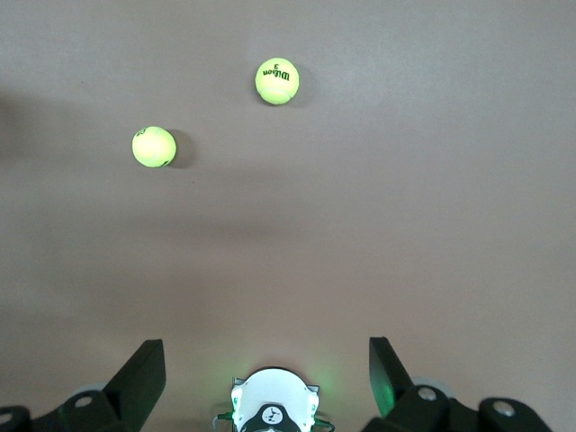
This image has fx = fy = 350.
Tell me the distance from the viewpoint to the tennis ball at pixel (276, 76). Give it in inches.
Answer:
20.5 inches
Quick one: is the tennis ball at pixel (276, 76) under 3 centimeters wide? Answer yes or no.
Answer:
no
